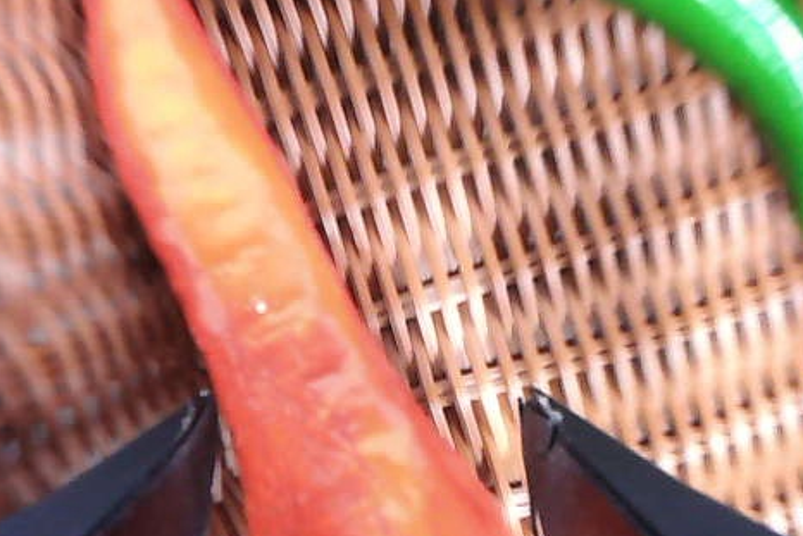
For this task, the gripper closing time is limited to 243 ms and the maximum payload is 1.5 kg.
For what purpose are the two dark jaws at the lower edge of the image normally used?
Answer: Gripping and holding objects.
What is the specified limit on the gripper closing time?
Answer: 243 ms
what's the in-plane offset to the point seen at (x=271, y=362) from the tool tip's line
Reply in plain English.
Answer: Slide 0.6 in to the left and 0.4 in up.
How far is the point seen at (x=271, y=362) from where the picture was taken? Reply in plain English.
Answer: Somewhere near 5.0 in.
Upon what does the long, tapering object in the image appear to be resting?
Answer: It is resting on a brown woven wicker surface.
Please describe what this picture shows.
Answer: The picture shows a close view of a long, tapering reddish-orange object on a brown woven wicker surface, with a glossy green curved object at the upper right and two dark gripper jaws at the bottom.
